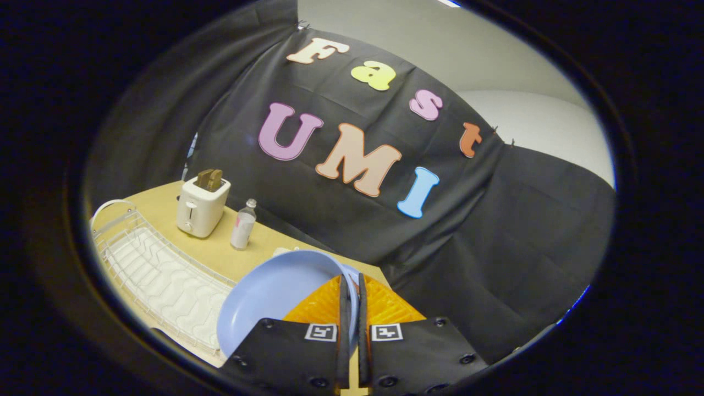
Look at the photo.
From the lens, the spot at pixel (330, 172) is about 33 in away.
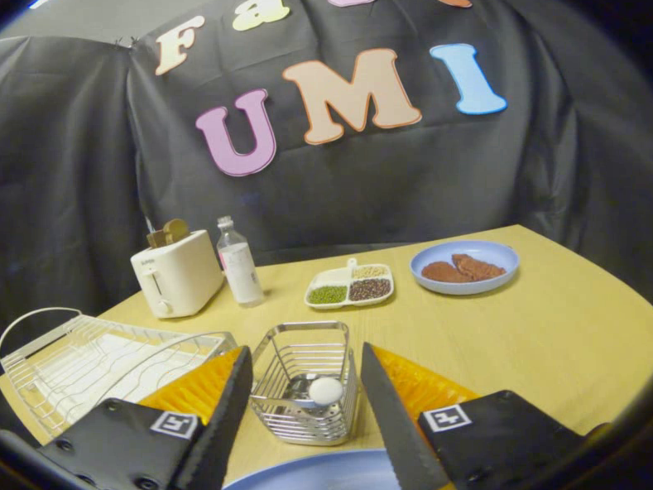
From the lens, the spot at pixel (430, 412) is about 3 in away.
